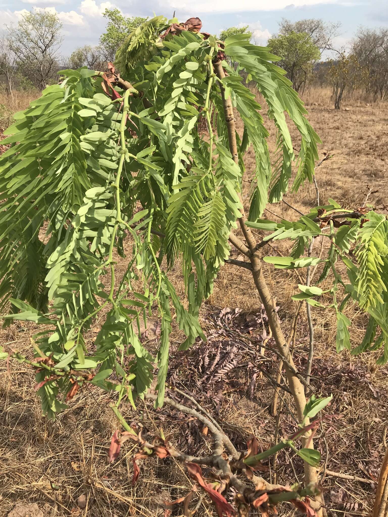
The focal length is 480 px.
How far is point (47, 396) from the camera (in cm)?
61.5
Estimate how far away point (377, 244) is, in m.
0.69
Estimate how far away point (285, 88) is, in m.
0.72
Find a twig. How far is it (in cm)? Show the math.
Pixel: (310, 319)
Edges: (309, 383), (318, 194)
Size in pixels = √((318 - 309)² + (383 - 194)²) = 189 px
Real size ≈ 48.9 cm
Depth = focal length × real size / size in pixels = 480 × 48.9 / 189 = 124.2 cm
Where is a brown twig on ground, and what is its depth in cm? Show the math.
Pixel: (349, 477)
Edges: (326, 472), (374, 482)
Size in pixels = √((374 - 326)² + (482 - 472)²) = 49 px
Real size ≈ 12.5 cm
Depth = focal length × real size / size in pixels = 480 × 12.5 / 49 = 122.4 cm
